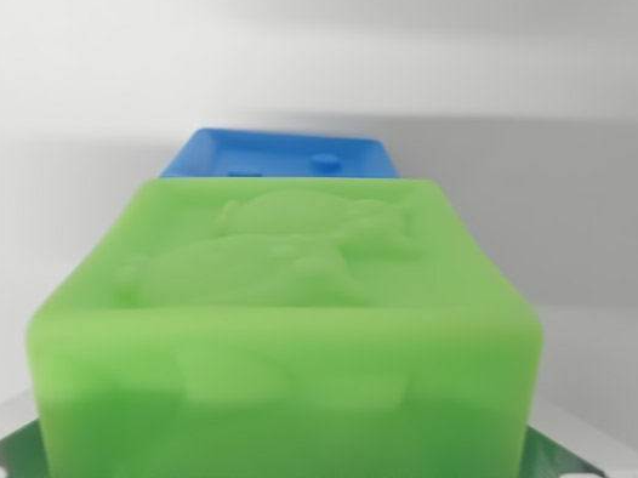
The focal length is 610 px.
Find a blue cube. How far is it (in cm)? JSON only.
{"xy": [215, 151], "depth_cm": 16.3}
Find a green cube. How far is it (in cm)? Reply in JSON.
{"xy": [255, 326], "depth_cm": 6.9}
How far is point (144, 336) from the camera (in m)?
0.069
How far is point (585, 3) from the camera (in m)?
0.167
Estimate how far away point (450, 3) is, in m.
0.167
